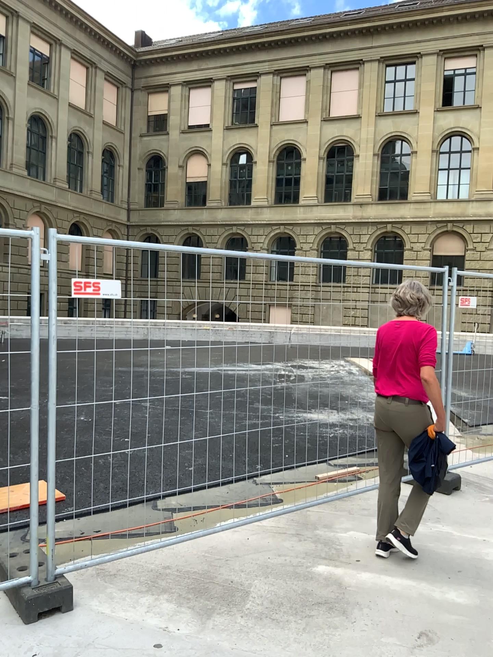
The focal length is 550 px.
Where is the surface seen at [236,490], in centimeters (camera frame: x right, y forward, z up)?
(-10, 462, -138)

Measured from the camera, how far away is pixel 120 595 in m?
2.99

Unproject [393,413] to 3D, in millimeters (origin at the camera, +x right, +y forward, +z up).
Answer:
(896, 3383, -534)

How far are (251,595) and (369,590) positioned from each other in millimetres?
670

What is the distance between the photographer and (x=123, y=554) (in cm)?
346

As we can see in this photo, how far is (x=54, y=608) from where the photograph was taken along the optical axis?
111 inches

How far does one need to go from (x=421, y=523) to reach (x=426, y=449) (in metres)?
0.92

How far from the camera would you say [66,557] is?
11.2 feet

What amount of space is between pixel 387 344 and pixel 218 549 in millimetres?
1722

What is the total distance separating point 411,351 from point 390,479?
32.4 inches

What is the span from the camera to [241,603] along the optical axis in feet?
9.68

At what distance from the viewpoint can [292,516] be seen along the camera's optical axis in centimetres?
415

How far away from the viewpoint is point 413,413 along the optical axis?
3.39 m

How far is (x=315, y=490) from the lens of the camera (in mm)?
4695

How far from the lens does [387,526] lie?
3.51 meters

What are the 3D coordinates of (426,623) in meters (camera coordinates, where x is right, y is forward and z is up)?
(0.91, 2.78, -1.51)
